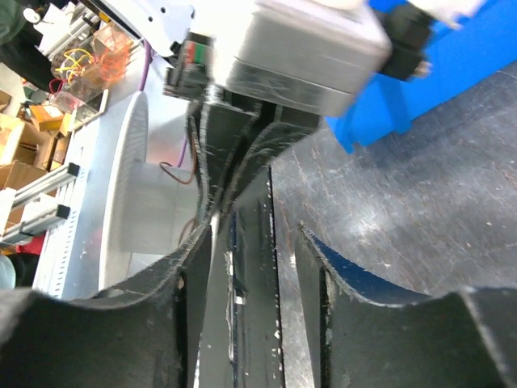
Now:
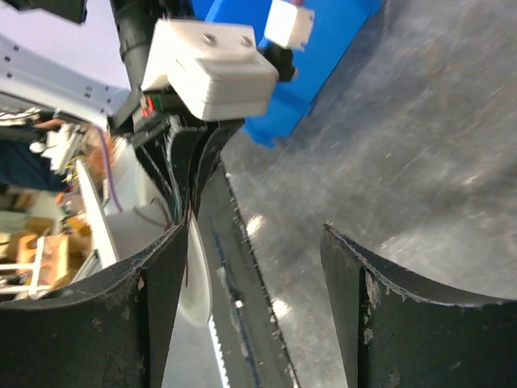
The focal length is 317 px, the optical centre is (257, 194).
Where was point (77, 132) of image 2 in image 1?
[84, 19]
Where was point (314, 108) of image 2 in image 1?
[411, 130]
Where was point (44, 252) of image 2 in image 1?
out of view
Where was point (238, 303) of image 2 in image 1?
[239, 299]
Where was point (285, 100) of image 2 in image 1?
[392, 110]
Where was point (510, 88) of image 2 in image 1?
out of view
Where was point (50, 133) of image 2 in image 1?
[51, 6]
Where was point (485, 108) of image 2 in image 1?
out of view
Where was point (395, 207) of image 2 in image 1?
[477, 283]
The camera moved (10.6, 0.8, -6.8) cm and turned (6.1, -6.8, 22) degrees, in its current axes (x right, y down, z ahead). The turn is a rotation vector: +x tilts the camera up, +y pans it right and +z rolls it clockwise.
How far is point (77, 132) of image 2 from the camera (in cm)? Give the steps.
Match in image 1: (84, 19)
Lens distortion: small
With the camera's turn undone = (84, 19) rotated by (-6.1, 6.8, -22) degrees = (94, 131)
Disparity in x = 94 - 77 = 17 px
Pixels from centre = 94 - 257 = -163 px
Depth = (focal length · move right - pixels from centre · move ahead) / disparity = (317 · 10.6 - (-163) · (-6.8)) / 17 = (3360.2 - 1108.4) / 17 = 2251.8 / 17 = 132.5 cm
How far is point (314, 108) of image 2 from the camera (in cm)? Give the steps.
Match in image 1: (411, 130)
Lens distortion: small
With the camera's turn undone = (411, 130) rotated by (-6.1, 6.8, -22) degrees = (424, 99)
Disparity in x = 424 - 314 = 110 px
Pixels from centre = 424 - 257 = 167 px
Depth = (focal length · move right - pixels from centre · move ahead) / disparity = (317 · 10.6 - 167 · (-6.8)) / 110 = (3360.2 - (-1135.6)) / 110 = 4495.8 / 110 = 40.9 cm
